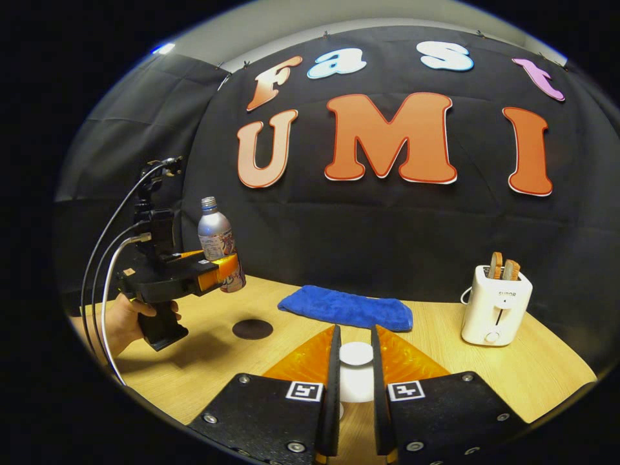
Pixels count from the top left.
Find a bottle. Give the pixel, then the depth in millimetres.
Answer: <216, 235>, 304 mm
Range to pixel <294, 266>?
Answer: Approximately 637 mm
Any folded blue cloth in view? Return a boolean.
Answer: True
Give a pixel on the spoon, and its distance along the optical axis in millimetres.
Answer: No spoon in this image
